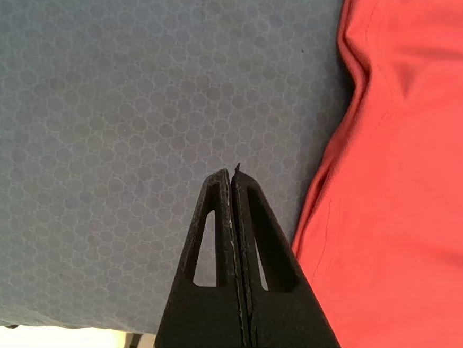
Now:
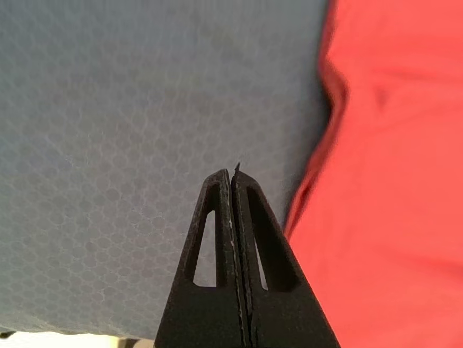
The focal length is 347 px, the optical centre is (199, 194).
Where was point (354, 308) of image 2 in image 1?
[371, 303]
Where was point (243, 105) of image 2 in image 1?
[254, 87]
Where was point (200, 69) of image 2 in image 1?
[208, 49]
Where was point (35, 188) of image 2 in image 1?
[33, 178]
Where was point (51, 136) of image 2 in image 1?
[49, 122]
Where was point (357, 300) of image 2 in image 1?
[374, 295]
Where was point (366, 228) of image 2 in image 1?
[385, 220]
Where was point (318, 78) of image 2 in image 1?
[338, 55]
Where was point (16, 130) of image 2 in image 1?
[11, 116]
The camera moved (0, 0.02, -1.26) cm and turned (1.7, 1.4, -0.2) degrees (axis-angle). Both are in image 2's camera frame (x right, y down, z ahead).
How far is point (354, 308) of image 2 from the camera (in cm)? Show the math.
Match in image 1: (371, 303)
Lens distortion: small
Corrected for the turn = (371, 303) rotated by (-1.7, -1.4, 0.2) degrees = (362, 314)
Parallax in x = 362 - 354 = 8 px, too small to triangulate
Depth: about 24.7 cm
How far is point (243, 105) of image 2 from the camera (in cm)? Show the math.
Match in image 1: (254, 87)
Lens distortion: small
Corrected for the turn = (254, 87) rotated by (-1.7, -1.4, 0.2) degrees = (245, 99)
Parallax in y = 99 - 105 = -6 px, too small to triangulate
Depth: about 18.9 cm
